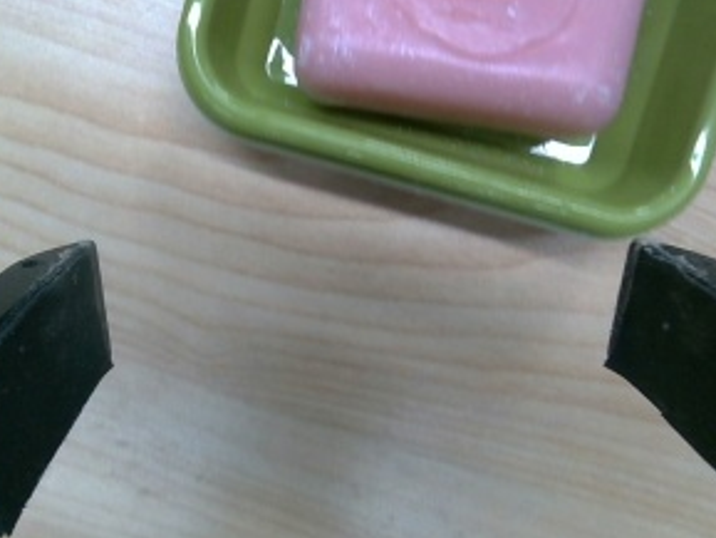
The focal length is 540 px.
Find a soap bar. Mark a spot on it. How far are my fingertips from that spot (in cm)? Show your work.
Where the fingertips would meet: at (371, 276), depth ≈ 11.2 cm
Soap bar: at (471, 21), depth ≈ 11.5 cm
Ahead = object depth - fingertip depth = 11.5 - 11.2 = 0.3 cm
Right of the fingertips ≈ 2.2 cm
Down from the fingertips ≈ -5.4 cm
Distance = sqrt(ahead^2 + right^2 + down^2) = sqrt(0.3^2 + 2.2^2 + (-5.4)^2) = 5.8 cm
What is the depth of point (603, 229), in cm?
12.6
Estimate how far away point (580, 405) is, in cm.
15.8
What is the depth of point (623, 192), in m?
0.135
